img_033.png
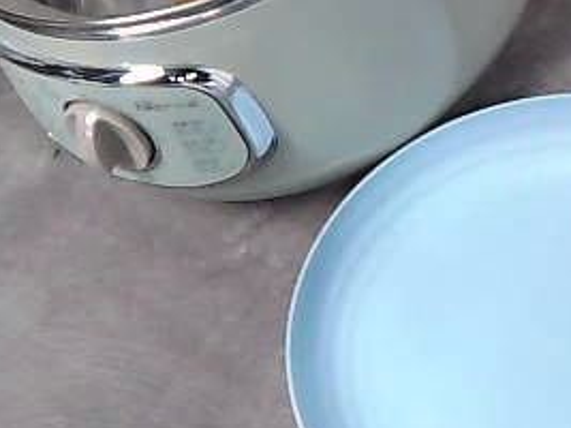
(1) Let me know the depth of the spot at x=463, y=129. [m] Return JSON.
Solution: {"estimate_m": 0.412}
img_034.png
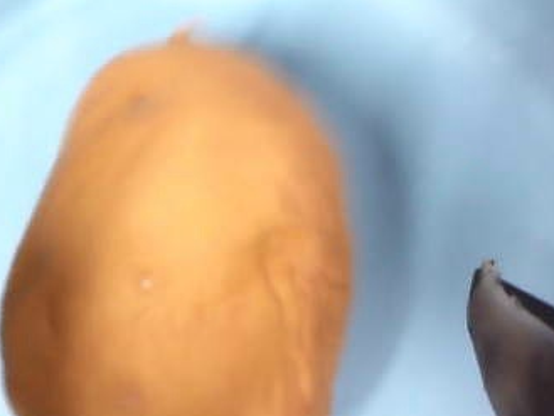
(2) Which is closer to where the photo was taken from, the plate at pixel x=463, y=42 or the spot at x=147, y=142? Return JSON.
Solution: {"estimate": "spot at x=147, y=142"}
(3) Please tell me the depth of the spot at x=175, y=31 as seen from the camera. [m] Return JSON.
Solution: {"estimate_m": 0.177}
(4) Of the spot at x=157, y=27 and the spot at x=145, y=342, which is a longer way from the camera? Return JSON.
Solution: {"estimate": "spot at x=157, y=27"}
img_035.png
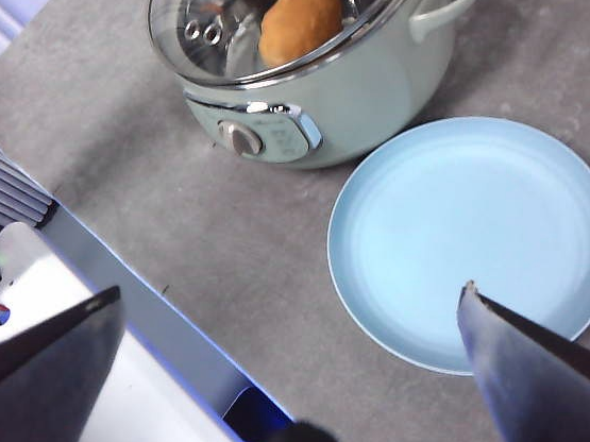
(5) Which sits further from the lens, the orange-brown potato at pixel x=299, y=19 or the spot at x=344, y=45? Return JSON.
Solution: {"estimate": "orange-brown potato at pixel x=299, y=19"}
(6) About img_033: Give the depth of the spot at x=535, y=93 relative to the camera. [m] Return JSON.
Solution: {"estimate_m": 0.440}
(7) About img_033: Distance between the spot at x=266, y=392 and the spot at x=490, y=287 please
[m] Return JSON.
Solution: {"estimate_m": 0.102}
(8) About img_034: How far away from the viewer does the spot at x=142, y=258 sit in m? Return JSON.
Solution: {"estimate_m": 0.116}
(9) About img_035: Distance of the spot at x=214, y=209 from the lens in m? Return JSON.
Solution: {"estimate_m": 0.476}
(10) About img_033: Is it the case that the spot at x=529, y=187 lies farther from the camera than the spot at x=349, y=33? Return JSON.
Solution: {"estimate": true}
